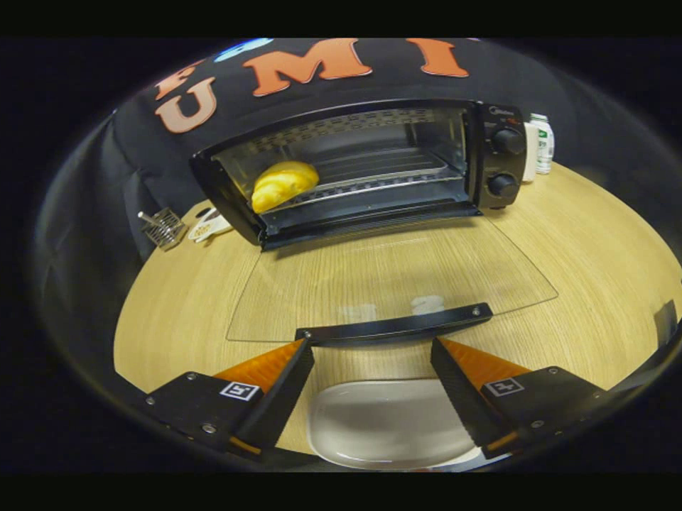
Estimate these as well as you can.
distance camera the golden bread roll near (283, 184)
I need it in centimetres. About 25.4 cm
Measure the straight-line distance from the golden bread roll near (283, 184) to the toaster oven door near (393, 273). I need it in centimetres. About 17.4 cm
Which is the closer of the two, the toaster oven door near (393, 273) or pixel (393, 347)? Pixel (393, 347)
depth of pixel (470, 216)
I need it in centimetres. About 26.8 cm
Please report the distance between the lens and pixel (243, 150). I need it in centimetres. About 23.3 cm
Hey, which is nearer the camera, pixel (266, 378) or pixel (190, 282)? Pixel (266, 378)
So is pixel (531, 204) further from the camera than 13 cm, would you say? Yes
